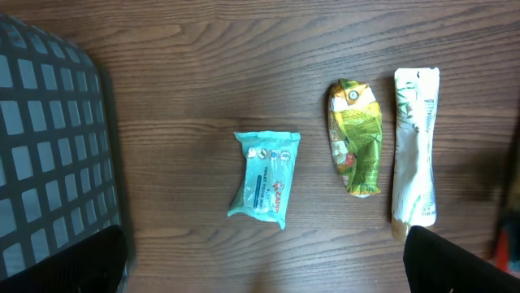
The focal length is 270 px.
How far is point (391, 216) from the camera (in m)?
0.36
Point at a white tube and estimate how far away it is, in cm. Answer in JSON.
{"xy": [414, 207], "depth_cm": 30.9}
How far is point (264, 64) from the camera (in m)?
0.34
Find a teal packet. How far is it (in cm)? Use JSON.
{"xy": [270, 146], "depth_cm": 34.1}
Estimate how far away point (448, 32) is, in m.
0.32
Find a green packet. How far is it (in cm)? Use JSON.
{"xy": [354, 111], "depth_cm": 29.2}
